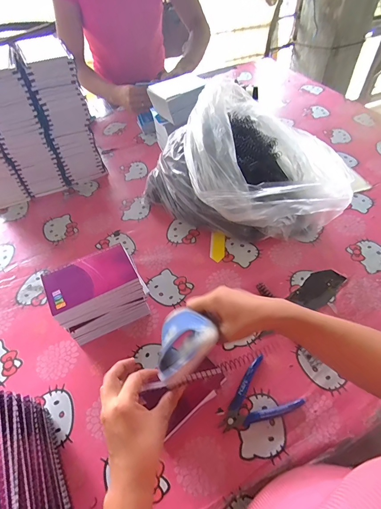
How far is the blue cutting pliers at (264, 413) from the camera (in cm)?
42.8
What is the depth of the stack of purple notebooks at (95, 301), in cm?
48.8
